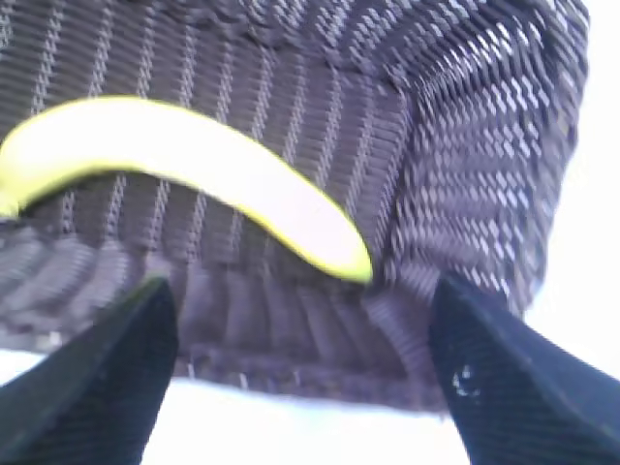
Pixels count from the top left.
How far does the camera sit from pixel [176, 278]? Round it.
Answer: 0.24 m.
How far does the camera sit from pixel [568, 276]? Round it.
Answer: 0.30 m.
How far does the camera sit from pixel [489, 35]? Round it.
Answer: 0.22 m.
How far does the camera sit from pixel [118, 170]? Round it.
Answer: 0.25 m.
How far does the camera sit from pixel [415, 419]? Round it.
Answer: 0.28 m.
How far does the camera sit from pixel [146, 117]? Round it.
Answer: 0.24 m.
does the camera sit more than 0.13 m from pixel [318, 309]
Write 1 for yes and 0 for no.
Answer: 1
